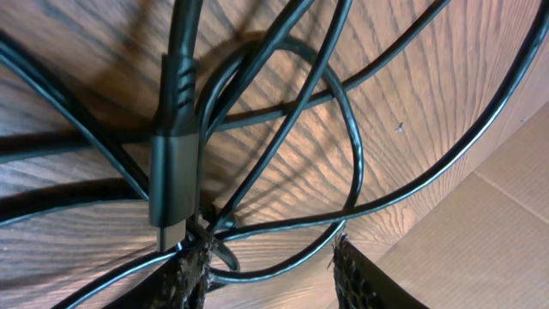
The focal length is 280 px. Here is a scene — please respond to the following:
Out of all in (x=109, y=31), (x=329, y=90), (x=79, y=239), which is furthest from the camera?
(x=329, y=90)

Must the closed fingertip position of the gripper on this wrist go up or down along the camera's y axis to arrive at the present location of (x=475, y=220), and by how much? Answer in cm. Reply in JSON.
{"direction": "down", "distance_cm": 9.8}

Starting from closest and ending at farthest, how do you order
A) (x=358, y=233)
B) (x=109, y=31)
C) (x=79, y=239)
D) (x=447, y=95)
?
1. (x=109, y=31)
2. (x=79, y=239)
3. (x=447, y=95)
4. (x=358, y=233)

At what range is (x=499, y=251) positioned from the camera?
52.6 centimetres

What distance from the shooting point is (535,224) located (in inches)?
20.18

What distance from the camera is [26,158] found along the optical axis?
6.6 centimetres

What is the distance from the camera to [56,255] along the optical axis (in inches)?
3.62

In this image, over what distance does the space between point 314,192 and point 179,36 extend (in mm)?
142

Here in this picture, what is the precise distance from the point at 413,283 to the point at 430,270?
0.142 feet

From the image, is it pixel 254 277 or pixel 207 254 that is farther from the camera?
pixel 254 277

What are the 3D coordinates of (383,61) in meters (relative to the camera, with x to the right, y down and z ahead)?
(0.048, -0.042, 0.125)

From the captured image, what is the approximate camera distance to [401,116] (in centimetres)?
18.1

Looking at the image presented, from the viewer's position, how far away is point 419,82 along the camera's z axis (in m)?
0.166

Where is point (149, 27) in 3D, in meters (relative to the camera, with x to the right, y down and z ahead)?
(-0.030, -0.030, 0.065)

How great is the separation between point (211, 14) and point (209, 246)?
73 millimetres

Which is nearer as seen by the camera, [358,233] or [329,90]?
[329,90]

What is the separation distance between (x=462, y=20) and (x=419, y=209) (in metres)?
0.417

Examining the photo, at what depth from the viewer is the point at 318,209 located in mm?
204

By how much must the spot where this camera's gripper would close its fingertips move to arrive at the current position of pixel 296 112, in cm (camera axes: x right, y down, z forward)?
(0.9, -4.9, 0.7)

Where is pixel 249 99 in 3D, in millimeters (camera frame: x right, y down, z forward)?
(-9, -19, 97)

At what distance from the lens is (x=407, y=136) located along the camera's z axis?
214 mm

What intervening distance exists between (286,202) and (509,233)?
0.581 m

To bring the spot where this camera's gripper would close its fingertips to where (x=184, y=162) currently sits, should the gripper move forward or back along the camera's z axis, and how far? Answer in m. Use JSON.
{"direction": "back", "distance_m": 0.038}

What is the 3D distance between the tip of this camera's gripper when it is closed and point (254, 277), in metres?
0.037

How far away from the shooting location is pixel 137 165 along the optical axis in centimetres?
8.1

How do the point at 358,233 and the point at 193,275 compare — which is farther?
the point at 358,233

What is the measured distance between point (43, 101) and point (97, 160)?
22mm
